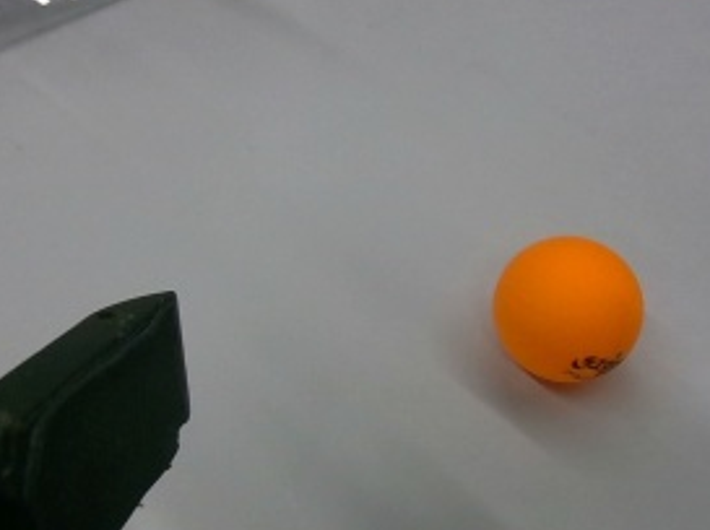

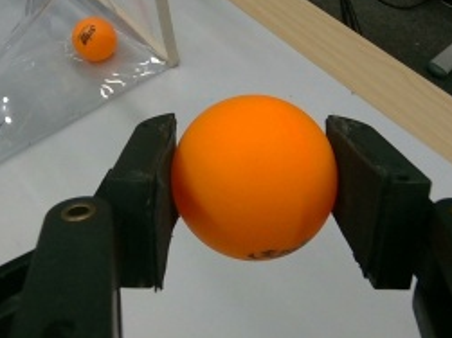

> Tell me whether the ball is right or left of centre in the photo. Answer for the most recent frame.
left
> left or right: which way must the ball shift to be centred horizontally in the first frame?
left
